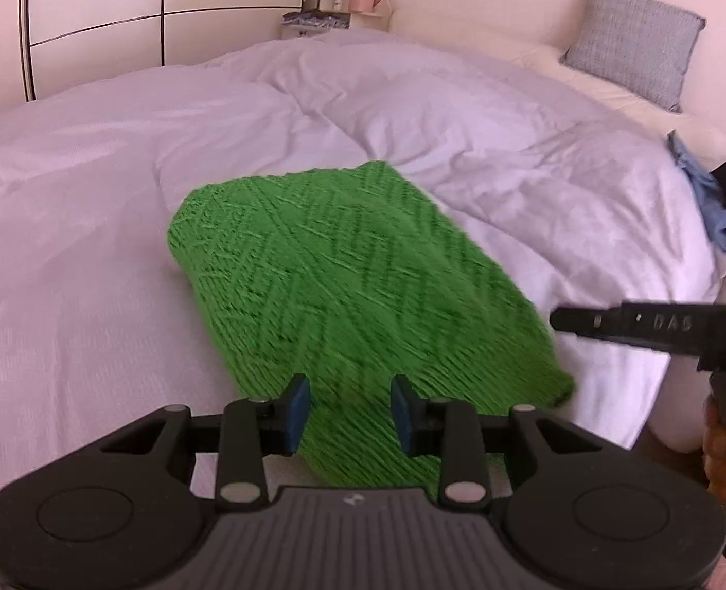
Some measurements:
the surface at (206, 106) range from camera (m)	0.637
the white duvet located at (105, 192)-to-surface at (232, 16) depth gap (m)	1.177
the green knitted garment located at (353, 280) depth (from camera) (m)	0.233
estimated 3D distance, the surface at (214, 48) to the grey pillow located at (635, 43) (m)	1.944
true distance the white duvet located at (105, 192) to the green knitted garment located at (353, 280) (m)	0.383
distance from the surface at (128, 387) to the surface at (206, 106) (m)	0.631
